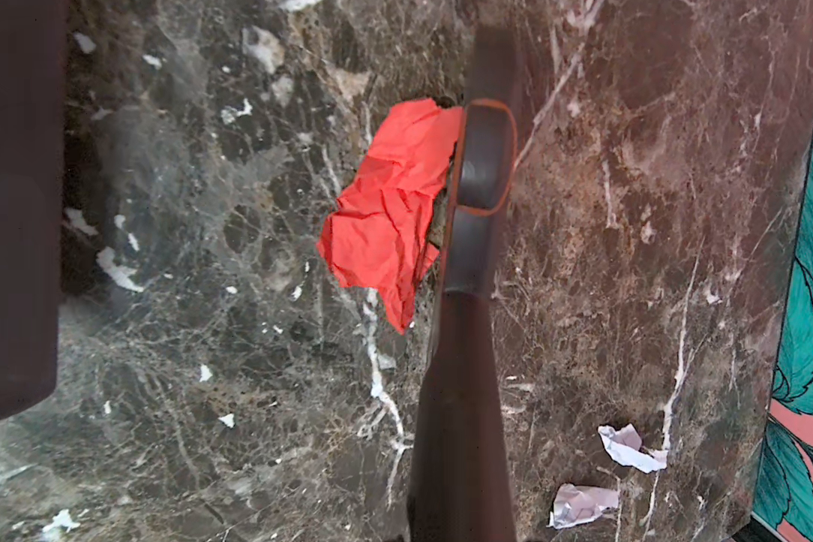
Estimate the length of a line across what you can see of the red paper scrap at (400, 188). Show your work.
Real size ≈ 8.8 cm
Edge pixels: (363, 286), (433, 102)
Apparent size = √((433 - 363)² + (286 - 102)²) = 197 px
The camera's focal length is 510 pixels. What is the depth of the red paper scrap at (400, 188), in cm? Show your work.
Depth = focal length · real size / apparent size = 510 · 8.8 / 197 = 22.8 cm
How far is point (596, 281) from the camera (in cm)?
34.1
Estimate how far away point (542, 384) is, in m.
0.354
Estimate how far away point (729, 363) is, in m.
0.463
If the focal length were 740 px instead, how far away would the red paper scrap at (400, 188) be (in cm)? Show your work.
Depth = focal length · real size / apparent size = 740 · 8.8 / 197 = 33.1 cm
